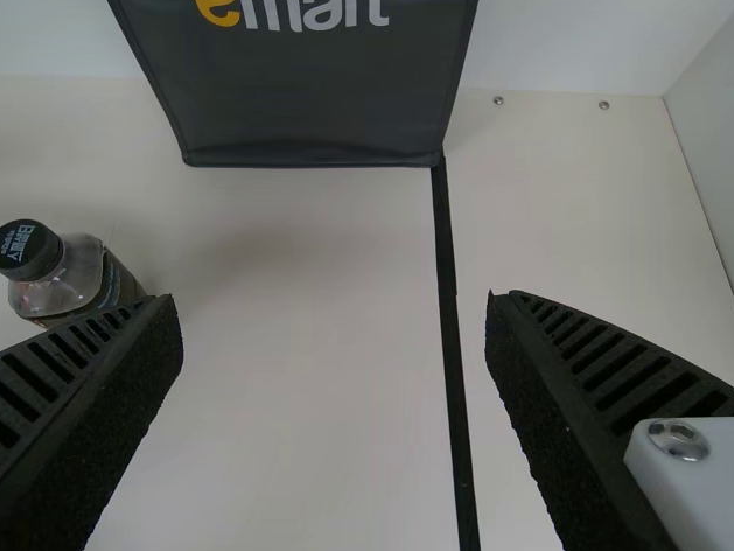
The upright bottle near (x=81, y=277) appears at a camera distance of 0.326 metres.
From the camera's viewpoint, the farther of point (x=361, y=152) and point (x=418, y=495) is point (x=361, y=152).
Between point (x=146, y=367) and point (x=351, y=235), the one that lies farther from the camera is point (x=351, y=235).
